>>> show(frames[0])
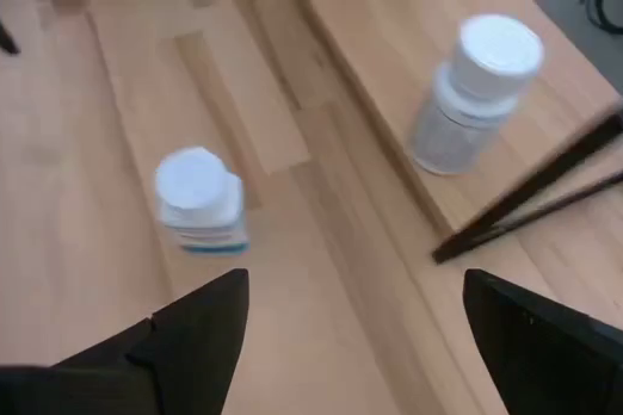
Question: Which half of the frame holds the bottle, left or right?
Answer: right

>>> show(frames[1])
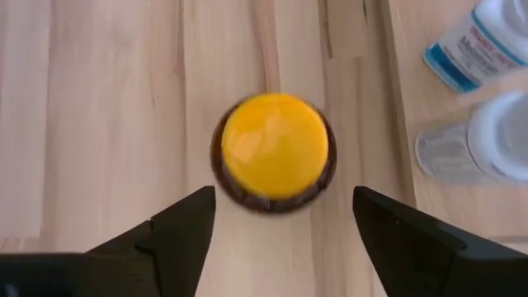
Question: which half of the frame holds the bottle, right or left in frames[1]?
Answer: right

